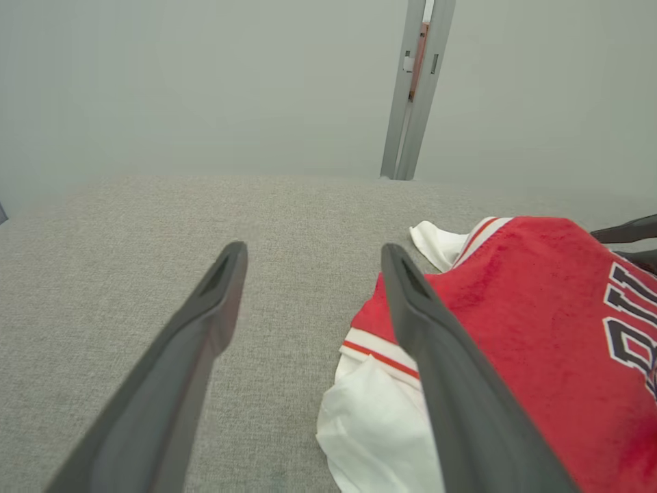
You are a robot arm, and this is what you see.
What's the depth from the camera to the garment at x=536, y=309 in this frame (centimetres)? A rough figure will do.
20 cm.
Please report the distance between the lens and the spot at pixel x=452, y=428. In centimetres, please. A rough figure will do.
6 cm.
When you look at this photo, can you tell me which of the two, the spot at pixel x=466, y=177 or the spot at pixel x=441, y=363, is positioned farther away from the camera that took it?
The spot at pixel x=466, y=177.
